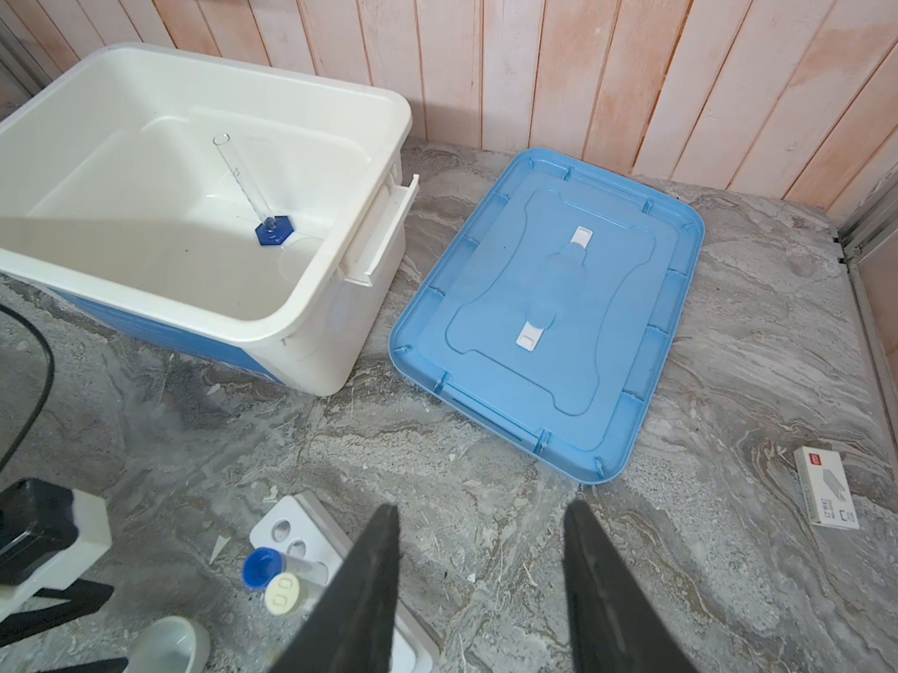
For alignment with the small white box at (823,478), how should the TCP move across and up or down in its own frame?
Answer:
right 289 millimetres, down 213 millimetres
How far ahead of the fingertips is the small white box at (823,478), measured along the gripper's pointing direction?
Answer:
~186 millimetres
